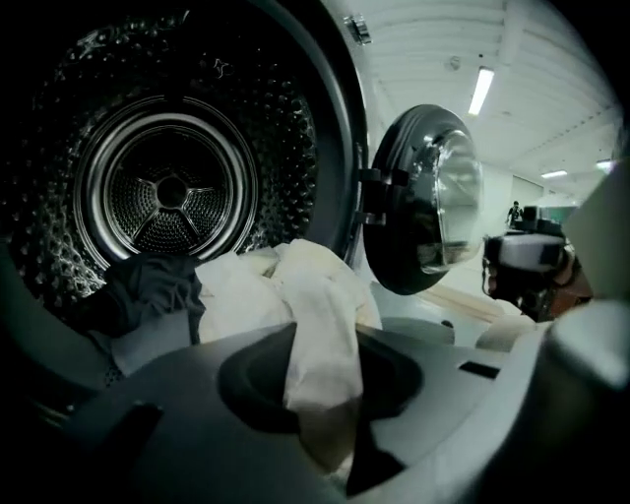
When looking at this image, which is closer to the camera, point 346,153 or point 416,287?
point 346,153

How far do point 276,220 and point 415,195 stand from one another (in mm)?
395

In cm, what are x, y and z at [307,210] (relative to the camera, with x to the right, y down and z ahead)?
(-2.0, -10.9, 38.6)

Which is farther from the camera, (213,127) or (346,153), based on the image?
(213,127)

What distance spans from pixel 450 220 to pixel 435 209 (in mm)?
33

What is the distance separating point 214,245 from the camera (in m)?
0.475

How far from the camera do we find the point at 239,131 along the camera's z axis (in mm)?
383

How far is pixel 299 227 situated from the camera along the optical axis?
406 millimetres

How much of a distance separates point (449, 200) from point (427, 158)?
75 mm

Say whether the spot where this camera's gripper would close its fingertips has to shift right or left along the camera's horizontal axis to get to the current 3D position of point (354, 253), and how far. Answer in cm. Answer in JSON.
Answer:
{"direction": "right", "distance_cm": 6.7}

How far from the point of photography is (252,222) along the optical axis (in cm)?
54.0

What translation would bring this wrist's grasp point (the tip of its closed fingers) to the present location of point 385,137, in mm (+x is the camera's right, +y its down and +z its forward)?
(104, -236, 80)

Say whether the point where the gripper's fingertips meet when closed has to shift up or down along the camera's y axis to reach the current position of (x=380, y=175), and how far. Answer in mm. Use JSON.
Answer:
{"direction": "up", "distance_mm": 166}

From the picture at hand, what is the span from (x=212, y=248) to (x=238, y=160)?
32.4 centimetres

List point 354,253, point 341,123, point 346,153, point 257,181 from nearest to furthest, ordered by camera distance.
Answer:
point 341,123, point 346,153, point 354,253, point 257,181

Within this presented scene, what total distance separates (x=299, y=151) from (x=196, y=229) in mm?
415

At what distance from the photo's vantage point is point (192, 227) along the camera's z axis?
1.343 feet

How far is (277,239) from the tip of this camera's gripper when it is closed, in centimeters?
38.7

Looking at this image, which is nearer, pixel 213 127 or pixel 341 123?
pixel 341 123

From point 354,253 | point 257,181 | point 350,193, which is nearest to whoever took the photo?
point 350,193

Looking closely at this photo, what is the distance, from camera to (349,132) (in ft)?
0.557

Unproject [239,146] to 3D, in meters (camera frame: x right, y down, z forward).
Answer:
(-0.258, -0.359, 0.413)

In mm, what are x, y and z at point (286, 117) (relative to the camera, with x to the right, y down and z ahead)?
(-68, -322, 283)

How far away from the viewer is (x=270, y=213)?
49.3cm

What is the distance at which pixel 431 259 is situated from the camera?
23.6 centimetres

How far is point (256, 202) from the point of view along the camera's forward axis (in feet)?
1.729

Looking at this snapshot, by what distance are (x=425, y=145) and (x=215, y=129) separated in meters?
0.562
